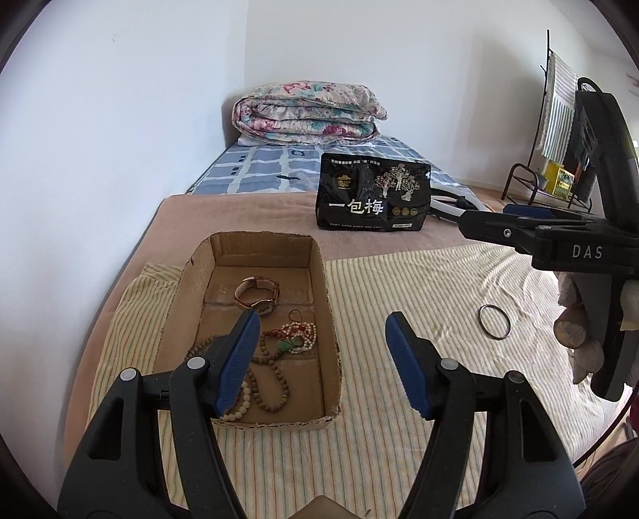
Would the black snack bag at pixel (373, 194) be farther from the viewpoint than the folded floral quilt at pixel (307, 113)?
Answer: no
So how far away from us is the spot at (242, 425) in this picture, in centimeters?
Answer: about 15.3 centimeters
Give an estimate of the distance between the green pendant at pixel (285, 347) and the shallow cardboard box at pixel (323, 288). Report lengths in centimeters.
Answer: about 8.3 centimeters
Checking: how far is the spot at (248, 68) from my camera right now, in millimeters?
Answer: about 1187 millimeters
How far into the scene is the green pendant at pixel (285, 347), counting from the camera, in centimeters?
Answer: about 26.8 centimeters
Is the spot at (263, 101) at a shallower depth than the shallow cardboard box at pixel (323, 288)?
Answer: no
